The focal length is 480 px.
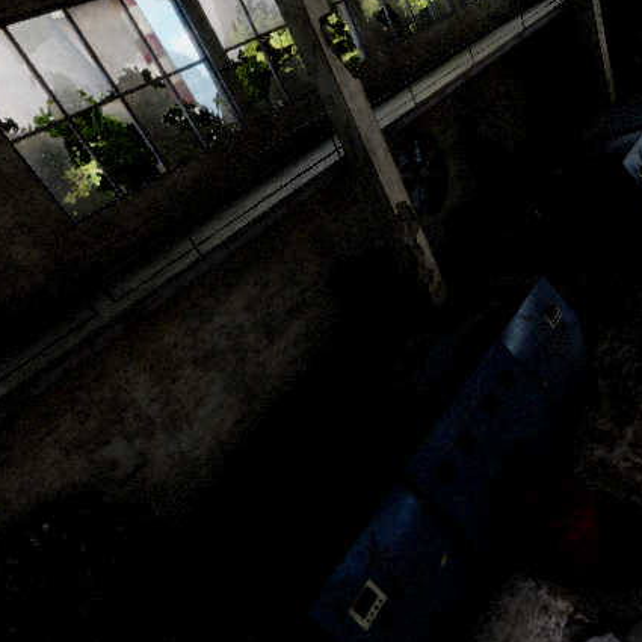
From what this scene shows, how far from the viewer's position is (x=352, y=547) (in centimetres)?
428

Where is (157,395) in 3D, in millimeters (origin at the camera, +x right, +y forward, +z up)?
(-2759, 8588, -1317)

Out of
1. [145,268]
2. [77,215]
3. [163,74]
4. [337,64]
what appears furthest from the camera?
[77,215]

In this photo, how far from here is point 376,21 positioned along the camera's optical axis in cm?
1815

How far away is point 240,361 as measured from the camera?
958 centimetres

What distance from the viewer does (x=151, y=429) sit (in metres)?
8.53

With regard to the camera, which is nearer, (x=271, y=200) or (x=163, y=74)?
(x=271, y=200)

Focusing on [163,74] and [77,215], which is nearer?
[163,74]

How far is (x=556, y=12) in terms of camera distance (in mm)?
12536

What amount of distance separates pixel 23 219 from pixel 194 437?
4.33m

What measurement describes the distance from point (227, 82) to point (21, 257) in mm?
4738

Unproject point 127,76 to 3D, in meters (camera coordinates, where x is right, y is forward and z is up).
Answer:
(-8.28, 22.72, 10.56)

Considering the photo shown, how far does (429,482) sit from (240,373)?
5.57 meters

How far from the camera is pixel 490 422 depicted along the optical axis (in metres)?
5.21

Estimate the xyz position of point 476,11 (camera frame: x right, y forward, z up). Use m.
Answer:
(4.64, 14.32, 9.03)

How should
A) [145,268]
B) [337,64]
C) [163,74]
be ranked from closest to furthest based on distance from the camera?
[337,64] < [145,268] < [163,74]

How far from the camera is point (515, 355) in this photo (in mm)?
5799

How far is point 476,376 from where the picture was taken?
17.5ft

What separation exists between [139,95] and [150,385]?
1909 centimetres

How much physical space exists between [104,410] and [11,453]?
1.32 meters

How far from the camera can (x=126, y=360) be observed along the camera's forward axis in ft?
27.1

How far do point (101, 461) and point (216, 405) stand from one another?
6.85 feet
